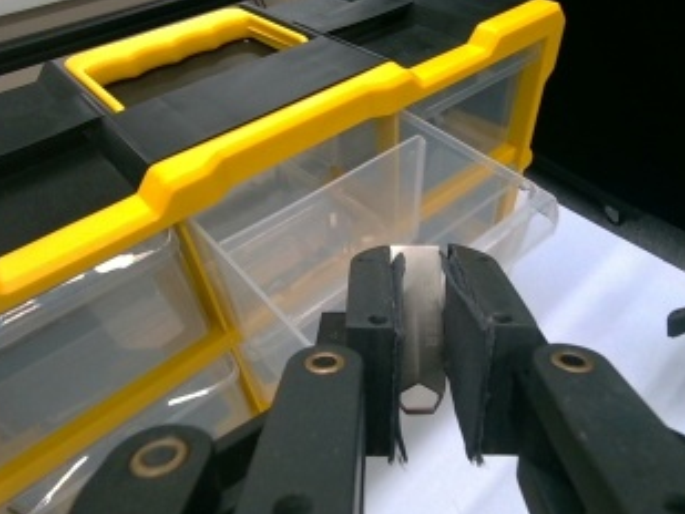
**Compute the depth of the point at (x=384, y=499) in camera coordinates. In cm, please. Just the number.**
38.8

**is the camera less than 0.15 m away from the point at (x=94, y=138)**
no

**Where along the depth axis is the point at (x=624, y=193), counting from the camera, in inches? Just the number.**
52.2

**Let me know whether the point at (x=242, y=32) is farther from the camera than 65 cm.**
no

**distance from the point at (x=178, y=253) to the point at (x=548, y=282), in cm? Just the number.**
43.8

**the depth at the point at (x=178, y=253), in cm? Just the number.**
21.0

